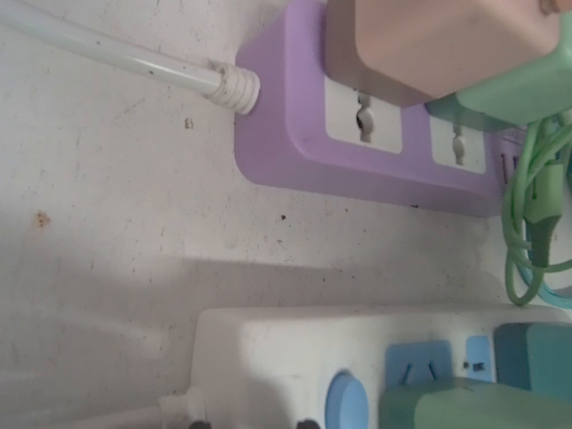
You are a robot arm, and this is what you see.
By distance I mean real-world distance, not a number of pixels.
distance the spot at (235,153) to the spot at (446,39): 0.07 meters
distance the spot at (520,18) to the spot at (236,199): 0.09 meters
distance the spot at (488,121) to the spot at (339,115): 0.07 meters
camera-nearest of the spot at (235,153) and the spot at (136,252): the spot at (136,252)
range to the spot at (446,39): 0.10 meters
the spot at (520,18) vs the spot at (488,121) nearer camera: the spot at (520,18)
distance camera to the spot at (236,199): 0.13 meters
